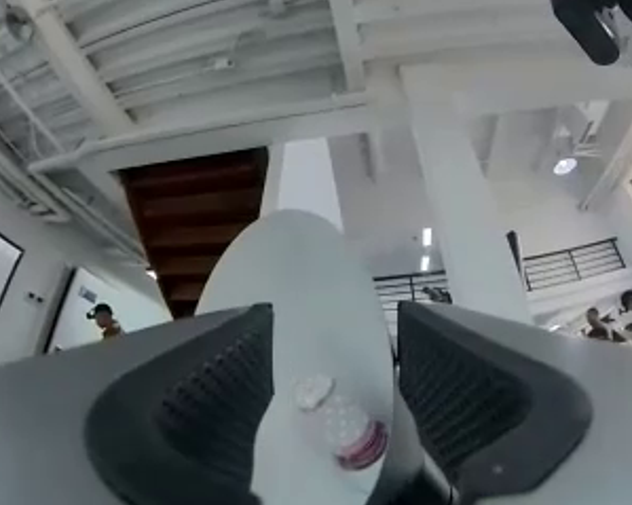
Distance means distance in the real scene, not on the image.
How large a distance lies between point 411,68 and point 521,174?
7.51 m

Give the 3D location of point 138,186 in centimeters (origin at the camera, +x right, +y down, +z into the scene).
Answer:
(-145.3, -46.6, 241.6)

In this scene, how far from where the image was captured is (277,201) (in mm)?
1677

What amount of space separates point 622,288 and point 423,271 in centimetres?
482.9

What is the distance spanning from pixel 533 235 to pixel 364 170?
463.0 centimetres

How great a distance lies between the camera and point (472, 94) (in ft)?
4.80

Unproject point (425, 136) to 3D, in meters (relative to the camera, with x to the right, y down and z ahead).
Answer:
(0.516, -0.524, 1.360)

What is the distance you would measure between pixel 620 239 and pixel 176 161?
954.1 cm

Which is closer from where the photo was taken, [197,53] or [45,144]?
[197,53]

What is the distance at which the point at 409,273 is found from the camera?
7.86 metres

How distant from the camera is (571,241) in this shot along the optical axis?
666.2 centimetres

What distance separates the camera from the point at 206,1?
126.4cm

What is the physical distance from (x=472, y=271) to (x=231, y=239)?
6.290ft

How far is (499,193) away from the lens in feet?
24.02

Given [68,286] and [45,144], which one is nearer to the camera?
[45,144]

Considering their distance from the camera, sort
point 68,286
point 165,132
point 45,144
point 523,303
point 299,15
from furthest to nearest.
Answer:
point 68,286 > point 45,144 > point 165,132 > point 299,15 > point 523,303

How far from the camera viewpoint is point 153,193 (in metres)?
2.50

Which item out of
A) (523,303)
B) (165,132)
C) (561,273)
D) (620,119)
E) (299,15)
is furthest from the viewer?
(561,273)

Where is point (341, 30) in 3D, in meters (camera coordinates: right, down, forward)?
(0.110, -1.029, 1.246)

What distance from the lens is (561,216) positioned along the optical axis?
6.86 meters

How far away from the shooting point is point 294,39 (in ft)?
4.82

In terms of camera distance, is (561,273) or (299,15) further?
(561,273)

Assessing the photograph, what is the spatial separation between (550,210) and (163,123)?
8.59 meters
